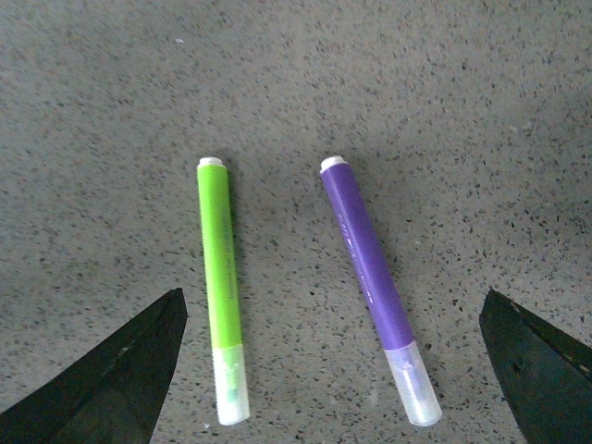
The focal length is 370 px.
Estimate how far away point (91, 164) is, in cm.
21.2
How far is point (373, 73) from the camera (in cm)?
20.0
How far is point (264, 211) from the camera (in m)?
0.194
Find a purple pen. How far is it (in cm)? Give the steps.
Location: (416, 390)
Edge pixels: (330, 157), (428, 425)
Apparent size = √((428 - 330)² + (425 - 157)²) = 285 px
Physical size ≈ 13.1 cm
Distance = focal length × physical size / apparent size = 370 × 13.1 / 285 = 17.0 cm
